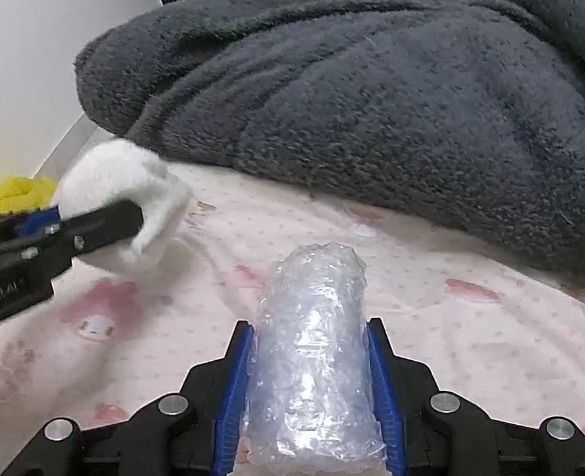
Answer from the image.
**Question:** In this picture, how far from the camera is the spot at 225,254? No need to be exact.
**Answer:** 0.23 metres, roughly.

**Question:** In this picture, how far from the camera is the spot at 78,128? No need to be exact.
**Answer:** 1.42 metres, roughly.

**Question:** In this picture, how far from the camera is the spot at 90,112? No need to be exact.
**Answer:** 0.36 metres, roughly.

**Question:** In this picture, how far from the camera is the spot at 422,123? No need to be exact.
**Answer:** 0.19 metres, roughly.

